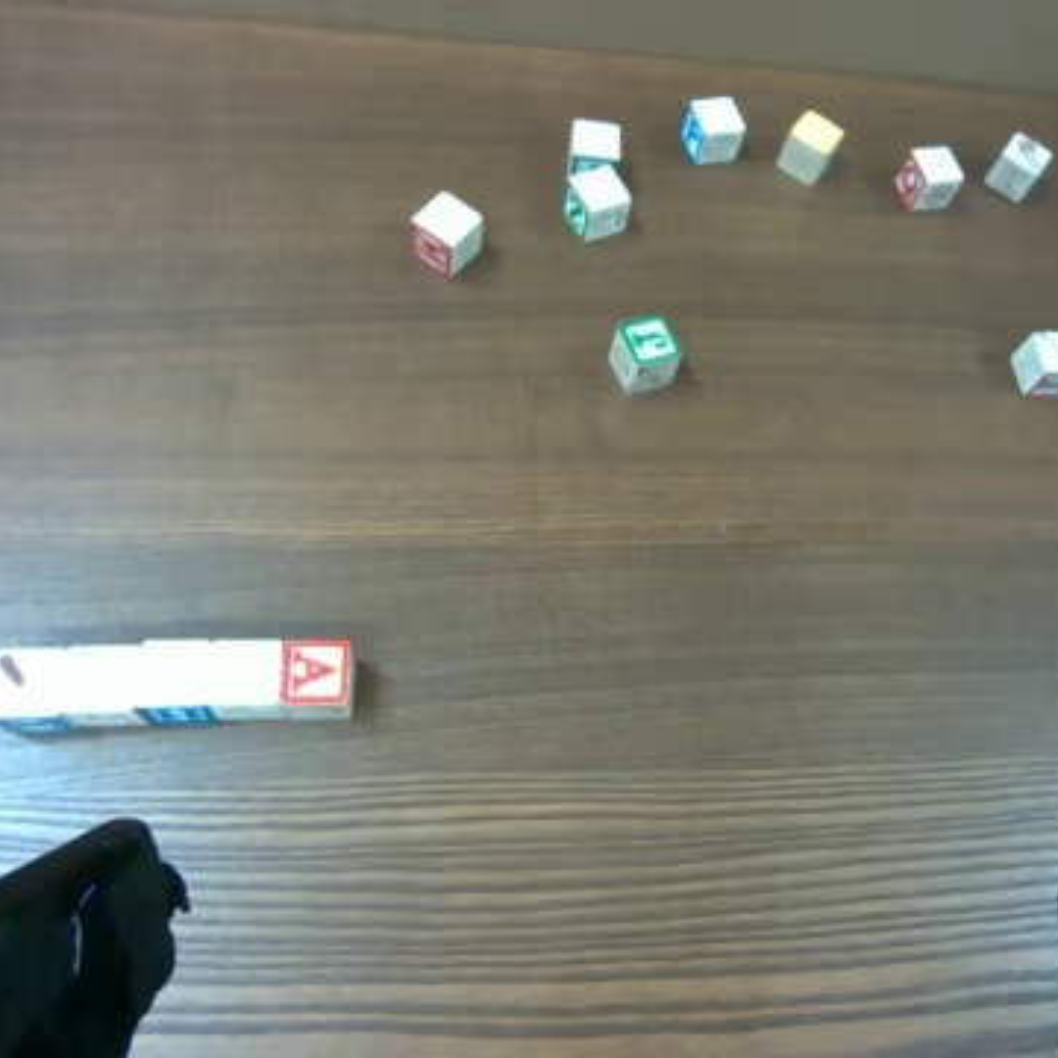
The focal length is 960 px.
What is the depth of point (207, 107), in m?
0.591
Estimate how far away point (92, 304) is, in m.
0.521
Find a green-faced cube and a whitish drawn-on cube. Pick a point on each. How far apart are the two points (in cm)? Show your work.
Green-faced cube: pixel (648, 354), depth ≈ 53.7 cm
Whitish drawn-on cube: pixel (445, 224), depth ≈ 54.9 cm
Gap in the image plane ≈ 14.0 cm
Depth gap = 54.9 − 53.7 = 1.2 cm
Total distance = √(gap in the image plane² + depth gap²) = √(14.0² + 1.2²) = 14.1 cm
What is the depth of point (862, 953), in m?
0.453
